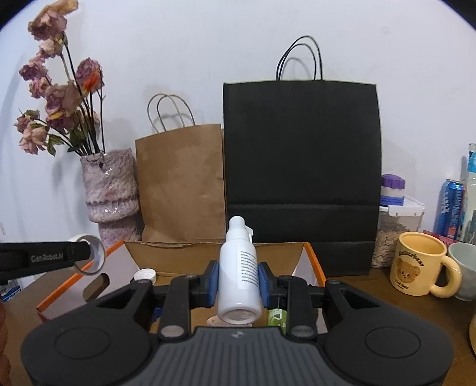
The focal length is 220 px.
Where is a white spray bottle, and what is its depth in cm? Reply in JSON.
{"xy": [238, 283], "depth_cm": 11.5}
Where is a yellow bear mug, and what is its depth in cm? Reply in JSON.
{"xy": [420, 255], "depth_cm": 24.5}
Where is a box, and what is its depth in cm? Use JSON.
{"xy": [172, 260], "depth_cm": 37.7}
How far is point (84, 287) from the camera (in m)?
0.255
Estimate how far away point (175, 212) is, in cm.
43.1
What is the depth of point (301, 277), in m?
0.309
